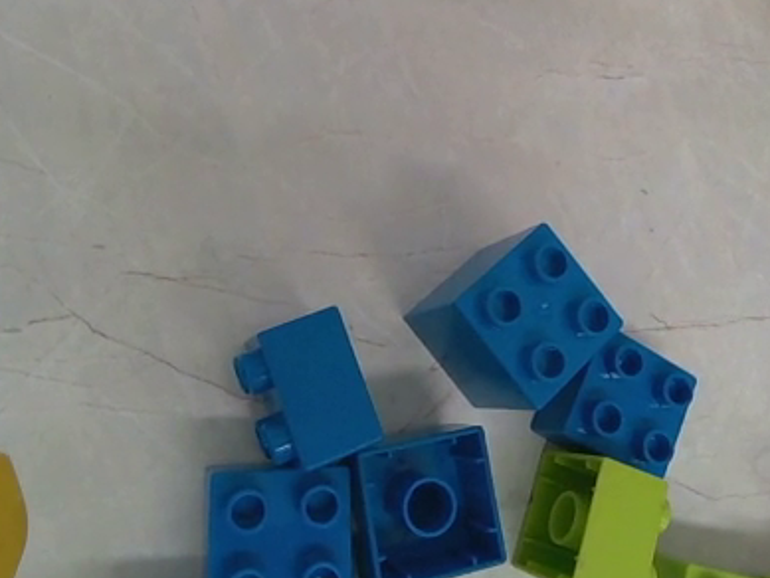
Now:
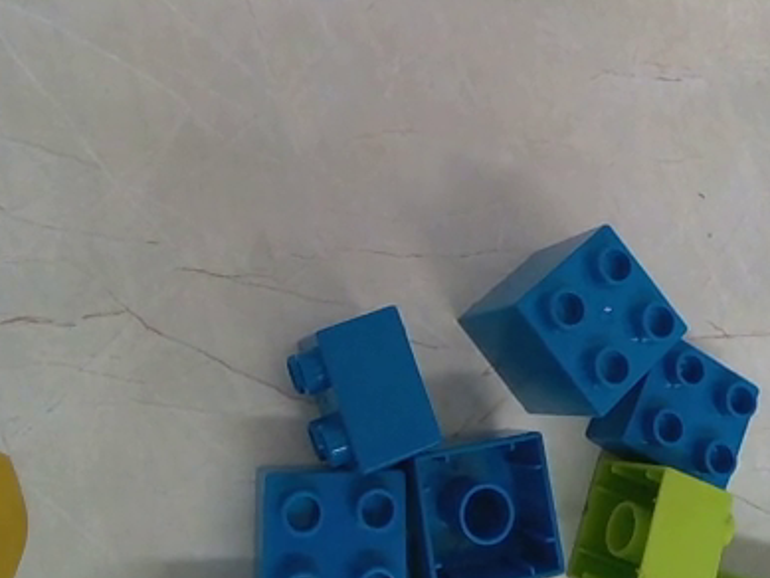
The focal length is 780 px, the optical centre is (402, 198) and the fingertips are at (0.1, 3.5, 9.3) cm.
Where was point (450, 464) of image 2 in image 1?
[394, 459]
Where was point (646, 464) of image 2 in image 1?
[585, 454]
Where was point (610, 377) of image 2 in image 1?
[547, 371]
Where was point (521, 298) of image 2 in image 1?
[460, 296]
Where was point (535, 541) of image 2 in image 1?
[478, 532]
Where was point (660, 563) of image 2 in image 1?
[596, 549]
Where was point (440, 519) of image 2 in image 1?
[386, 513]
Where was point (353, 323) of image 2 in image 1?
[294, 324]
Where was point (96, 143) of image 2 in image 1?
[39, 149]
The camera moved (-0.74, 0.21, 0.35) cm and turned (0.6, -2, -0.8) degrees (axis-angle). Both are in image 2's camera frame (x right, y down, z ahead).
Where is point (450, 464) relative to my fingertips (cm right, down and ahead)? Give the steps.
In image 1: (394, 459)
Lens distortion: small
Without the rotation = (394, 459) rotated by (-0.6, 2, 0.8) degrees = (418, 468)
Disparity in x = 418 - 450 = -32 px
Pixels from centre = 418 - 402 = 16 px
Depth = (focal length * move right - pixels from centre * move ahead) / disparity = (780 * (-0.74) - 16 * 0.35) / (-32) = (-577.2 - 5.6) / (-32) = -582.8 / (-32) = 18.2 cm
Right of the camera = (x - centre x) * depth / focal length = (450 - 402) * 18.2 / 780 = 1.1 cm
Down from the camera = (y - centre y) * depth / focal length = (464 - 198) * 18.2 / 780 = 6.2 cm
Offset = (right, down, depth) - fingertips = (1.1, 6.2, 18.2) - (0.1, 3.5, 9.3) = (1.0, 2.7, 8.9) cm
If I closed now, would that point be between the fingertips? no
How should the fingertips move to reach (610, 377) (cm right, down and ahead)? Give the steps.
In image 1: (547, 371)
Lens distortion: small
Without the rotation = (547, 371) rotated by (-0.6, 2, 0.8) degrees = (573, 383)
Disparity in x = 573 - 610 = -37 px
Pixels from centre = 573 - 402 = 171 px
Depth = (focal length * move right - pixels from centre * move ahead) / disparity = (780 * (-0.74) - 171 * 0.35) / (-37) = (-577.2 - 59.85) / (-37) = -637.05 / (-37) = 17.2 cm
Right of the camera = (x - centre x) * depth / focal length = (610 - 402) * 17.2 / 780 = 4.6 cm
Down from the camera = (y - centre y) * depth / focal length = (377 - 198) * 17.2 / 780 = 3.9 cm
Offset = (right, down, depth) - fingertips = (4.6, 3.9, 17.2) - (0.1, 3.5, 9.3) = (4.5, 0.4, 7.9) cm
If I closed now, would that point be between the fingertips? no
